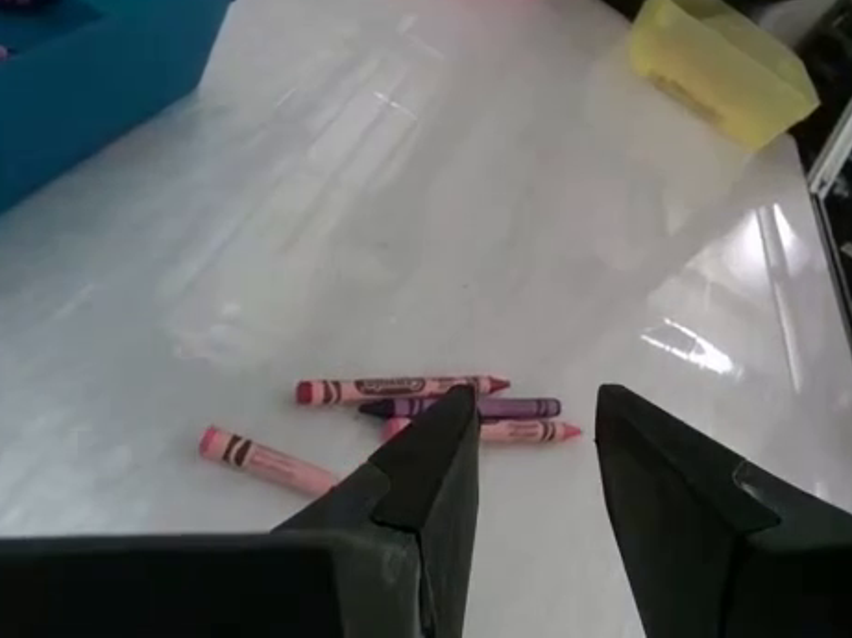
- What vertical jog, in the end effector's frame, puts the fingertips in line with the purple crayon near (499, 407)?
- down 6.9 centimeters
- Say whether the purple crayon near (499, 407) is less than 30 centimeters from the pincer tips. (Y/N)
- Y
